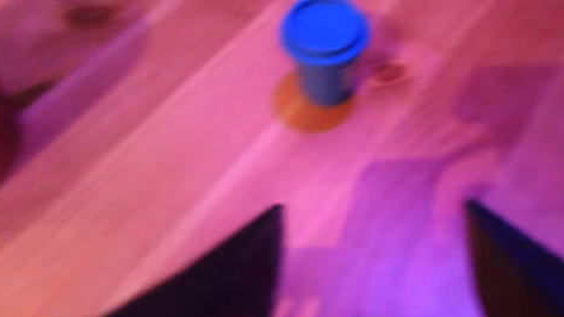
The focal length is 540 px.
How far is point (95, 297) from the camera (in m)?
0.19
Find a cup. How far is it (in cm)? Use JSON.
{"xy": [324, 30], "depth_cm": 21.1}
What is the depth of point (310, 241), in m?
0.20
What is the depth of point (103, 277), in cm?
19.3
